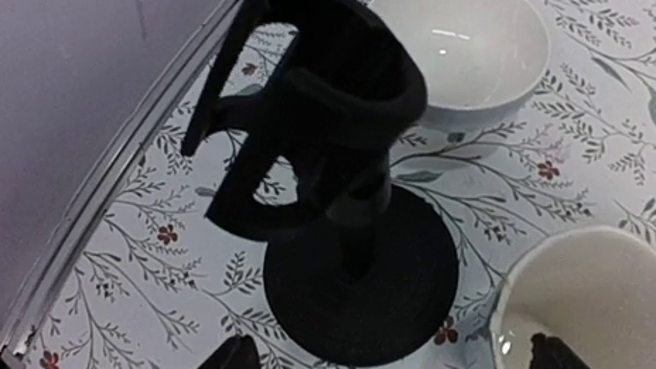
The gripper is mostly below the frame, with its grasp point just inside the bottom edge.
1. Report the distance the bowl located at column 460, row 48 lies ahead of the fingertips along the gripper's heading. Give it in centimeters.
25.2 cm from the fingertips.
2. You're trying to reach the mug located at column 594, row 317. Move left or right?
The answer is right.
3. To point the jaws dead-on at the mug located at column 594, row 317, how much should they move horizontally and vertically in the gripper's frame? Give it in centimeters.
Shift 8.1 cm right and 5.8 cm down.
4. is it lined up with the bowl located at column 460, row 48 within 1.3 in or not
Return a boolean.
False
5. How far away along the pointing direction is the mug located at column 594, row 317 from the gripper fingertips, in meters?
The mug located at column 594, row 317: 0.058 m.
